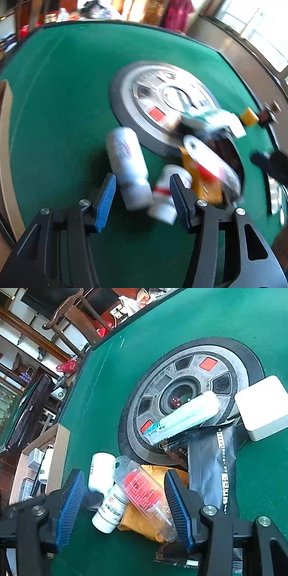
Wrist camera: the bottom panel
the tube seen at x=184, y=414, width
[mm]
21 millimeters
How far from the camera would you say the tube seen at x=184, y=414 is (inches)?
6.8 inches
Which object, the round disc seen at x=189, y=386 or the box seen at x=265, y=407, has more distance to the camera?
the round disc
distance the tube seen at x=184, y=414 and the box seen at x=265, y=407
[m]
0.076 meters
